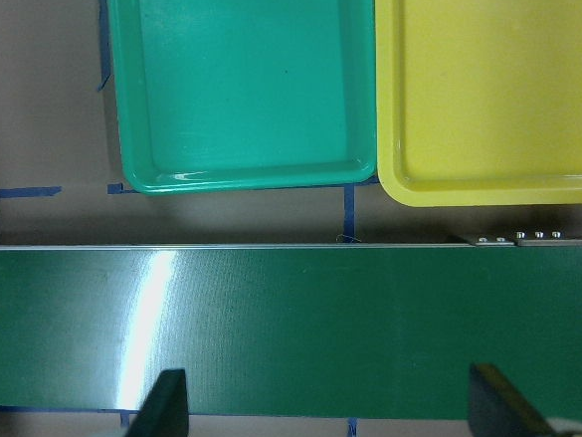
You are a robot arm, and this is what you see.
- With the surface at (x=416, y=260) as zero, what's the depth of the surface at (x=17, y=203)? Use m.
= 0.107
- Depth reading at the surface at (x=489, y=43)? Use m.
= 0.426
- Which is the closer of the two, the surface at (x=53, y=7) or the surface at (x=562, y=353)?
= surface at (x=562, y=353)
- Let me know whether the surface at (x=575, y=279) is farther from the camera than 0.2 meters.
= Yes.
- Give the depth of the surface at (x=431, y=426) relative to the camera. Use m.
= 0.470
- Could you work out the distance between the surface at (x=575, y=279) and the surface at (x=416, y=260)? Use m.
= 0.129
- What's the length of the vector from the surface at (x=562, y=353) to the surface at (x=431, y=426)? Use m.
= 0.154
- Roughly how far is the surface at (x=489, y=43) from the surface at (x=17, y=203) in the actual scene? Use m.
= 0.503
